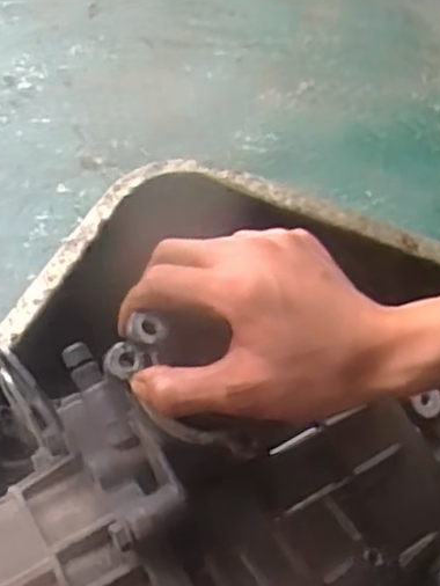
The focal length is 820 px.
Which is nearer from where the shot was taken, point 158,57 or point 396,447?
point 396,447

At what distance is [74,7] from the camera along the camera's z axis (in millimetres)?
978

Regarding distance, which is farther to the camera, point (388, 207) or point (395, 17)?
point (395, 17)

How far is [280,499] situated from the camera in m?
0.422

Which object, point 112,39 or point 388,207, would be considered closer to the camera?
point 388,207

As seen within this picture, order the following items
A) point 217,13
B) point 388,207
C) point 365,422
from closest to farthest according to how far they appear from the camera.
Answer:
point 365,422 < point 388,207 < point 217,13

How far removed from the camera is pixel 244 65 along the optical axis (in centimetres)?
94.2

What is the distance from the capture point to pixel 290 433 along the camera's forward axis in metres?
0.434

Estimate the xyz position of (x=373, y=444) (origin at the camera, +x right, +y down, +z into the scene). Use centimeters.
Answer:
(8.5, 8.3, 44.6)

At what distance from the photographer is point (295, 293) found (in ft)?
1.143

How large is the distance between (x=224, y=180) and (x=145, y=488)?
33.8 centimetres

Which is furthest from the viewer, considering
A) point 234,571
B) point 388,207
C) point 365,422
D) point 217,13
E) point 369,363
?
point 217,13

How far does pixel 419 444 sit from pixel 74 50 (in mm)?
657

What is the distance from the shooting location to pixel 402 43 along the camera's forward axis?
3.091 ft

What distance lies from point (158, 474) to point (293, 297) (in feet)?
0.379

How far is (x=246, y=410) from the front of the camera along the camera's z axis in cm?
35.0

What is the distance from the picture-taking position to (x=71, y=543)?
1.273 feet

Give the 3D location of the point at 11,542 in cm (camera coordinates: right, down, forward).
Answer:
(-9.9, 11.9, 38.8)

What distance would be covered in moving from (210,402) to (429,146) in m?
0.585

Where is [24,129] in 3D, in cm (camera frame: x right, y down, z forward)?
(-20.2, -17.0, 86.0)

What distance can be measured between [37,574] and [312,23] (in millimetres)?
799

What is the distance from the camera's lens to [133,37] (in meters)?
0.940

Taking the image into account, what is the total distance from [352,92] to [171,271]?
59.4cm
